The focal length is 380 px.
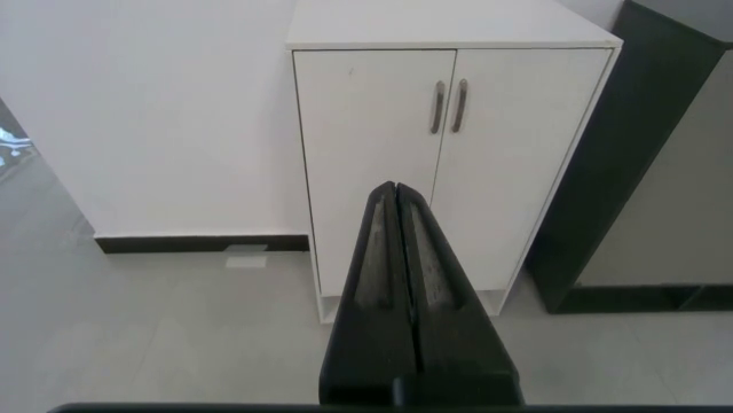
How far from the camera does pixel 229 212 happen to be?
4.179 feet

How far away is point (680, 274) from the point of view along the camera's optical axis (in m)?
1.169

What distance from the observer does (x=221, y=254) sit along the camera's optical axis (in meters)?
1.374

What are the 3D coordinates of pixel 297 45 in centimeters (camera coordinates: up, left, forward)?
(26.0, 10.5, 58.2)

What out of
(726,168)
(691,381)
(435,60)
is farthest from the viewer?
(691,381)

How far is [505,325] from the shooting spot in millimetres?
1189

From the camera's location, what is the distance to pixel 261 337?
1140 mm

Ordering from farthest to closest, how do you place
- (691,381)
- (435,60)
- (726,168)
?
(691,381), (726,168), (435,60)

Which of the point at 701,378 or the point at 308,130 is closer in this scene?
the point at 308,130

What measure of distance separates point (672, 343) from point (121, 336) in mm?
1707

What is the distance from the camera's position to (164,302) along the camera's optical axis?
4.005ft

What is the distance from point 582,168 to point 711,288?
2.366 feet

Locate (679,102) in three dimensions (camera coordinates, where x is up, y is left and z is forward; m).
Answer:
(0.215, -0.626, 0.728)

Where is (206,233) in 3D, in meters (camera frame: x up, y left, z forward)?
(-0.079, 0.565, 1.331)

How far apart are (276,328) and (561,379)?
2.824ft

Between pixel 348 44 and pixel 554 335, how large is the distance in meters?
1.073

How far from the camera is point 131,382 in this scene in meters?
1.027

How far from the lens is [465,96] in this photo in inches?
26.77

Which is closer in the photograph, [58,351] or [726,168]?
[726,168]

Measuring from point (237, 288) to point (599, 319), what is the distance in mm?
1208

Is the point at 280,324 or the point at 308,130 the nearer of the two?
the point at 308,130

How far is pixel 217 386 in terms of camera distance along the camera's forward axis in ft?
3.376

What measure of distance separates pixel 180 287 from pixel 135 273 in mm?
187
